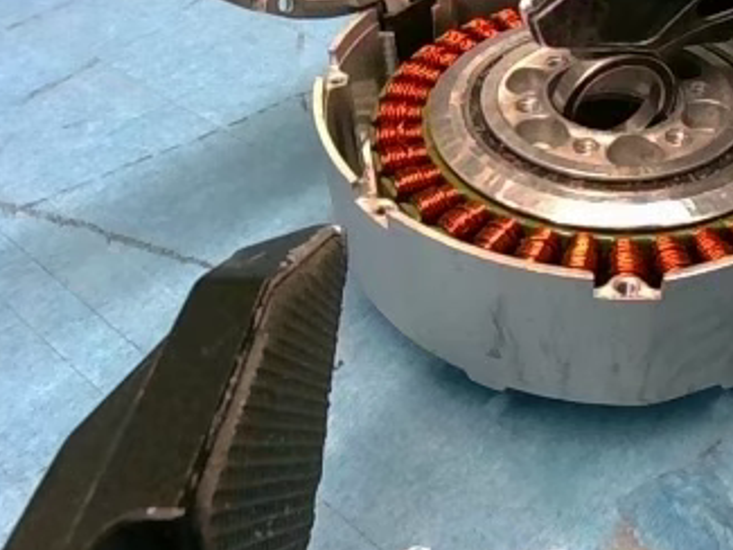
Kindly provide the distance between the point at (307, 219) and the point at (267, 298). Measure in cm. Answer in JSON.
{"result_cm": 8.6}
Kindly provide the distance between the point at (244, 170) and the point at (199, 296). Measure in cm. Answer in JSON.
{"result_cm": 10.0}
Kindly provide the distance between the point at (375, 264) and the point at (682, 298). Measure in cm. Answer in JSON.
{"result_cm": 4.3}
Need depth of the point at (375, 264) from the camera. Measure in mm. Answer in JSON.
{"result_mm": 127}
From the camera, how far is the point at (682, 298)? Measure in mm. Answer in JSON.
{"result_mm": 104}
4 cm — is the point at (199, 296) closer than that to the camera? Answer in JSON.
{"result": false}
